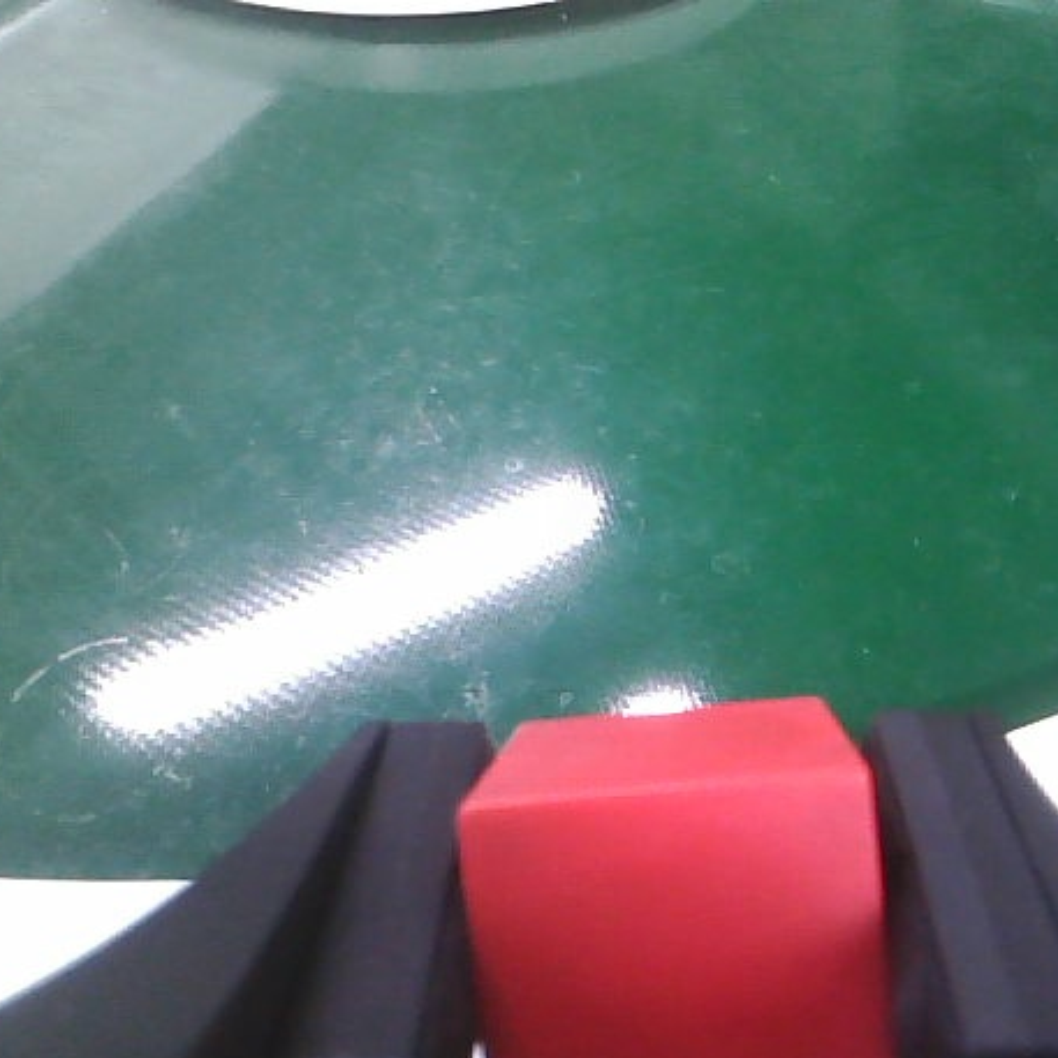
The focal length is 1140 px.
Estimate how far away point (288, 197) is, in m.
0.56
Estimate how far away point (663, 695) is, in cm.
39.4
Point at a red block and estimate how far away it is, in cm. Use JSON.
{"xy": [672, 873], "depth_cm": 9.4}
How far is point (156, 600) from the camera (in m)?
0.42
